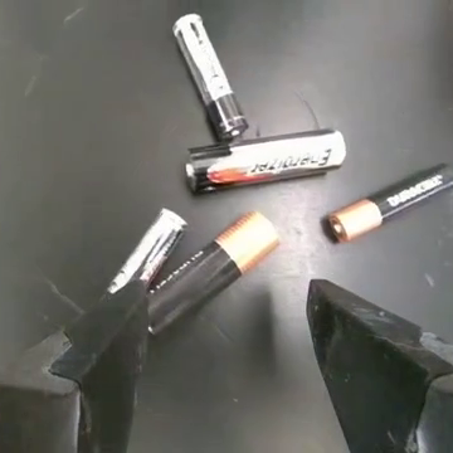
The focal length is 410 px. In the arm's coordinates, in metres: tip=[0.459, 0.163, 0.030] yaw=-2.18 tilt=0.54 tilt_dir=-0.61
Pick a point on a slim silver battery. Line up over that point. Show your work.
Slim silver battery: pixel (146, 249)
Spot straight below the gripper: (218, 298)
Gap right in the image: about -0.023 m
Gap up in the image: about 0.016 m
Image right, in the arm's axes = (cos(yaw), sin(yaw)) = (cos(-2.18), sin(-2.18)) = (-0.572, -0.820)
Image up, in the arm's axes = (-sin(yaw), cos(yaw)) = (0.820, -0.572)
Move = gap right * image right + gap up * image up = -0.023 * (-0.572, -0.820) + 0.016 * (0.820, -0.572) = (0.026, 0.010) m
Goal = tip + move = (0.459, 0.163) + (0.026, 0.010) = (0.485, 0.173) m
Length of the move = sqrt(0.026^2 + 0.010^2) = 0.028 m
Lined up already (within 0.02 m)? 0.028 >= 0.02, so no
